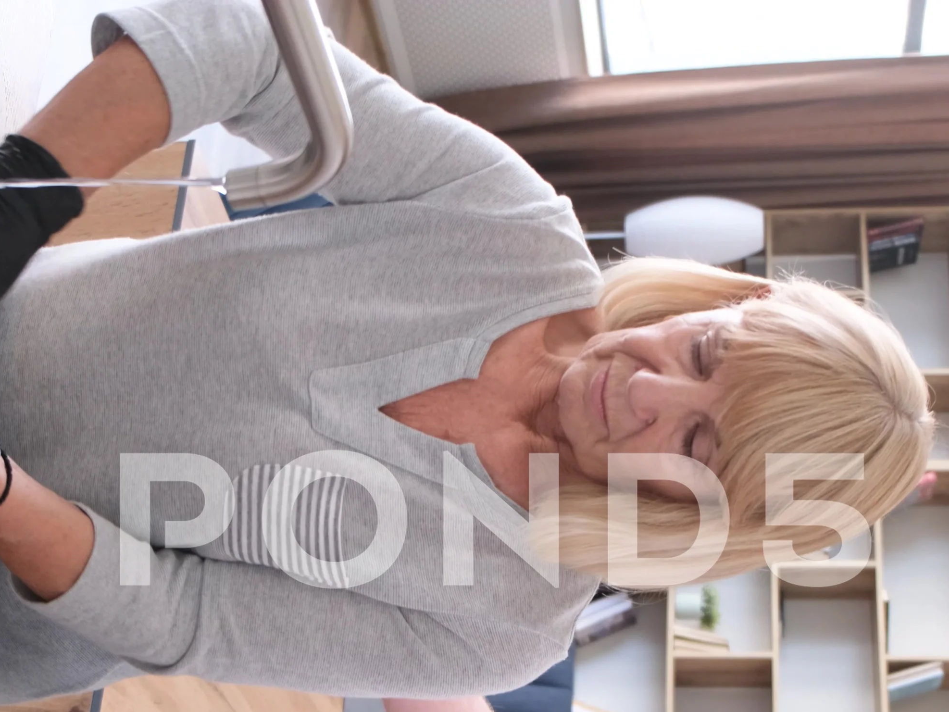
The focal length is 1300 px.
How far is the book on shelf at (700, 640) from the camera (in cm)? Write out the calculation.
Edge pixels: (672, 637), (727, 640)
Real span ≈ 14.1 cm
Span in the image = sqrt((727 - 672)^2 + (640 - 637)^2) = 55 px
Depth = focal length * real span / span in the image = 1300 * 14.1 / 55 = 333.3 cm
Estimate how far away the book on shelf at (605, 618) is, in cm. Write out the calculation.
Edge pixels: (574, 630), (634, 604)
Real span ≈ 17.7 cm
Span in the image = sqrt((634 - 574)^2 + (630 - 604)^2) = 65 px
Depth = focal length * real span / span in the image = 1300 * 17.7 / 65 = 354.0 cm
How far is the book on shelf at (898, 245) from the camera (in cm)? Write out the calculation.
Edge pixels: (866, 238), (921, 238)
Real span ≈ 15.1 cm
Span in the image = 921 - 866 = 55 px
Depth = focal length * real span / span in the image = 1300 * 15.1 / 55 = 356.9 cm
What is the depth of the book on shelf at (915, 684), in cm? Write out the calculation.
Edge pixels: (886, 689), (944, 672)
Real span ≈ 14.7 cm
Span in the image = sqrt((944 - 886)^2 + (689 - 672)^2) = 60 px
Depth = focal length * real span / span in the image = 1300 * 14.7 / 60 = 318.5 cm
